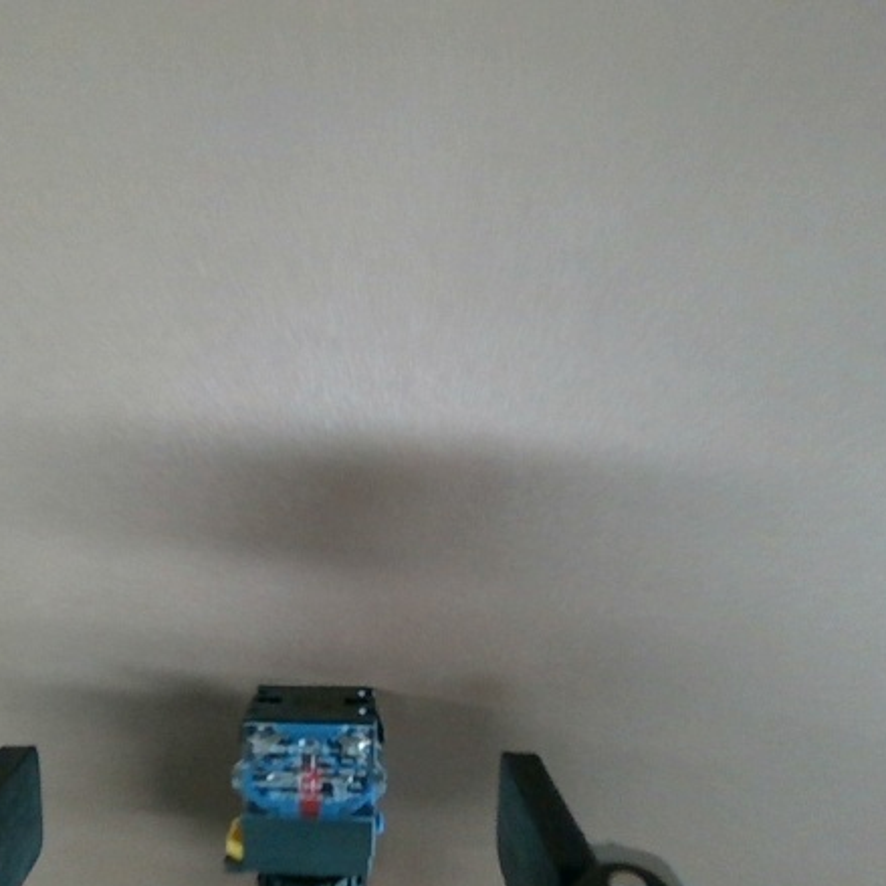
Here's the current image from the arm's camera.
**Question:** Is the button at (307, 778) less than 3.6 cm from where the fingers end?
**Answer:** yes

